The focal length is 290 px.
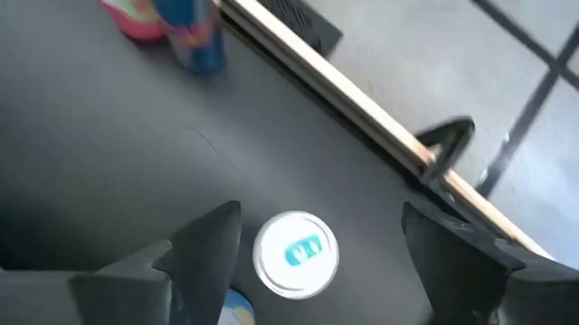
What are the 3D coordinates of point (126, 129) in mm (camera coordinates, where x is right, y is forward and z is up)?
(-180, 313, 38)

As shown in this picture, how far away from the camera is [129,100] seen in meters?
0.32

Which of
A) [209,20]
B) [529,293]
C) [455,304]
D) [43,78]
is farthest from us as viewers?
[43,78]

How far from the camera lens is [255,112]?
338 millimetres

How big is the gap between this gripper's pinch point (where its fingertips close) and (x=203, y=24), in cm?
21.5

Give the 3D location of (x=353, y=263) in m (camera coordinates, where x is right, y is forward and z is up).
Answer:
(0.067, 0.328, -0.110)

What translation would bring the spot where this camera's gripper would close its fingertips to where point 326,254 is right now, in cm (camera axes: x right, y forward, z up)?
(1.0, 7.9, -3.9)

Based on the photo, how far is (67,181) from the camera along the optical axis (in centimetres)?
29.6

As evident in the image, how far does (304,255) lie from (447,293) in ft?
0.38

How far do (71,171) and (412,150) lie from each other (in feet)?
1.22

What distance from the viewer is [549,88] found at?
4.782 ft

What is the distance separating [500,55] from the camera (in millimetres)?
1432

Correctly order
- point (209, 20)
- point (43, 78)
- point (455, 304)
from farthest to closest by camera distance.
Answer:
point (43, 78)
point (209, 20)
point (455, 304)

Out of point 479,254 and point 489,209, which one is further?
point 489,209

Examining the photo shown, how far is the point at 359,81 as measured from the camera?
4.170 feet

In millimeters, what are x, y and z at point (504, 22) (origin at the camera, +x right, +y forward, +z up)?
(1067, 1466, 725)

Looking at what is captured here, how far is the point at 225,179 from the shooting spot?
322 mm

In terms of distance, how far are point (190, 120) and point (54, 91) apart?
0.14 m

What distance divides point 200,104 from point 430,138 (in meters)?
0.28

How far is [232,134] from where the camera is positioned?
331mm

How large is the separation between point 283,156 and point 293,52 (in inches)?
4.79

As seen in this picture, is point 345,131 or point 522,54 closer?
point 345,131

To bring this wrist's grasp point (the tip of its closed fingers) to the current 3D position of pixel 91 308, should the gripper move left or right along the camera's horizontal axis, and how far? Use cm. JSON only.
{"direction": "left", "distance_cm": 3.7}

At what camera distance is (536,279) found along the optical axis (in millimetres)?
55

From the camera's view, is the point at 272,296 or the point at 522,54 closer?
the point at 272,296

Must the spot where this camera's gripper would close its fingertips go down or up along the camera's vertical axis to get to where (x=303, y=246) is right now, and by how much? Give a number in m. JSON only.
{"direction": "down", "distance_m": 0.034}

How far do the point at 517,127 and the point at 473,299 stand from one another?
1.69 m
